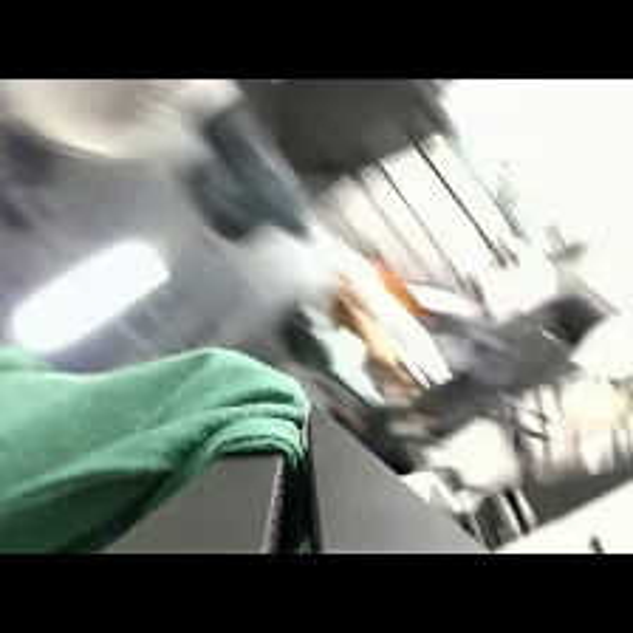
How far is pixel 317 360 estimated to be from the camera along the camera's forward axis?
1.017 meters

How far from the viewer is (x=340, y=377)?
102.7 cm

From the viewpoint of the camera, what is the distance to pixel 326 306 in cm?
108.3
